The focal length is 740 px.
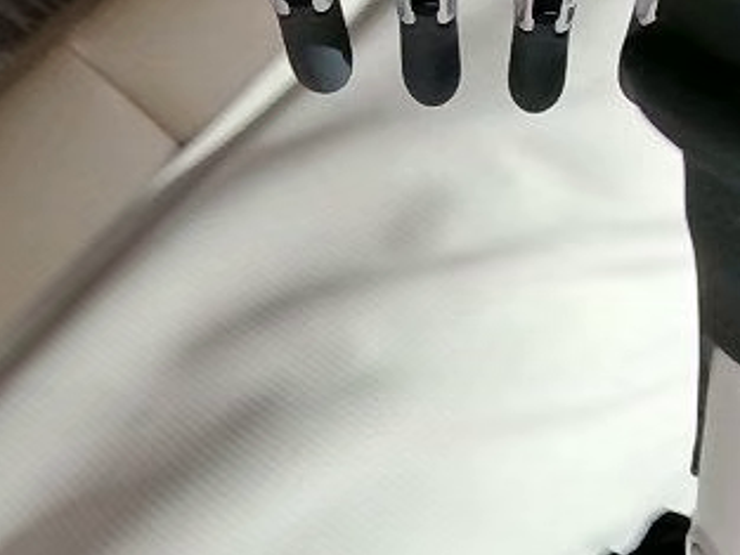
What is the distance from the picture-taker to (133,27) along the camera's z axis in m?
0.445

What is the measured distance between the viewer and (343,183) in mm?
406

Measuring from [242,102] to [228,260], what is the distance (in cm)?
11.5

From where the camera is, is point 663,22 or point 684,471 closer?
point 663,22

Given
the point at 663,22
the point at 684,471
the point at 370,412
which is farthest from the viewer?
the point at 684,471

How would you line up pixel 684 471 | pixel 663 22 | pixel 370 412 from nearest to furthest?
pixel 663 22 → pixel 370 412 → pixel 684 471

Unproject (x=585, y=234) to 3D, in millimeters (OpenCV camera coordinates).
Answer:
(123, -22, 406)

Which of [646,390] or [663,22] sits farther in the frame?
[646,390]

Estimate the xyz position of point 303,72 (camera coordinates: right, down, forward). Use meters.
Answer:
(-0.014, -0.047, 0.175)

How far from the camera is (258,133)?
448 mm

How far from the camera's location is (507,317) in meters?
0.390

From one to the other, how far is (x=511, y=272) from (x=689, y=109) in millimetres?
336

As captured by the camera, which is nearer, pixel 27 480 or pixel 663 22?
pixel 663 22

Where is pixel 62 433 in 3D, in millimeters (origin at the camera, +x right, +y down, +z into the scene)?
(-145, 76, 392)

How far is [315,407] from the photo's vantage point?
36.7cm

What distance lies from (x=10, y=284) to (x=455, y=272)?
23.4 cm

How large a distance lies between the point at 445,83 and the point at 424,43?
0.014 meters

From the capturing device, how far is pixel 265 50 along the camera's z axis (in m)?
0.469

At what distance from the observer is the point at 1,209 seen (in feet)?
1.390

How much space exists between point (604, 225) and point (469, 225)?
82mm

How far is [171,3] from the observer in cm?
45.0

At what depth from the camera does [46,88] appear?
17.06 inches

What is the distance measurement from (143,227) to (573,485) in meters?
0.287
